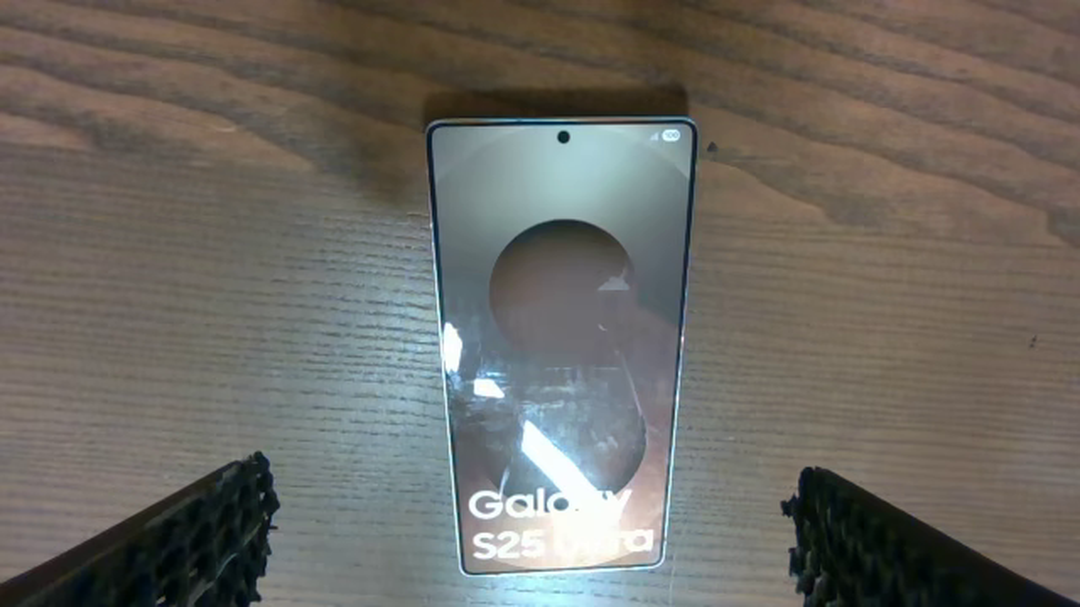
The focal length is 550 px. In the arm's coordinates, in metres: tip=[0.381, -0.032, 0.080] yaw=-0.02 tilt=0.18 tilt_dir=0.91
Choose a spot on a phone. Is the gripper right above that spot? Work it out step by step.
Phone: at (564, 193)
Where the gripper would land: (513, 334)
Gap right in the image ≈ 0.014 m
Gap up in the image ≈ 0.044 m
Image right, in the arm's axes = (cos(yaw), sin(yaw)) = (cos(-0.02), sin(-0.02)) = (1.000, -0.020)
Image up, in the arm's axes = (-sin(yaw), cos(yaw)) = (0.020, 1.000)
Move = gap right × image right + gap up × image up = 0.014 × (1.000, -0.020) + 0.044 × (0.020, 1.000) = (0.015, 0.044) m
New position = tip + move = (0.381, -0.032) + (0.015, 0.044) = (0.396, 0.012) m
Length of the move = √(0.015² + 0.044²) = 0.046 m
Lined up (within 0.02 m)? 0.046 ≥ 0.02, so no
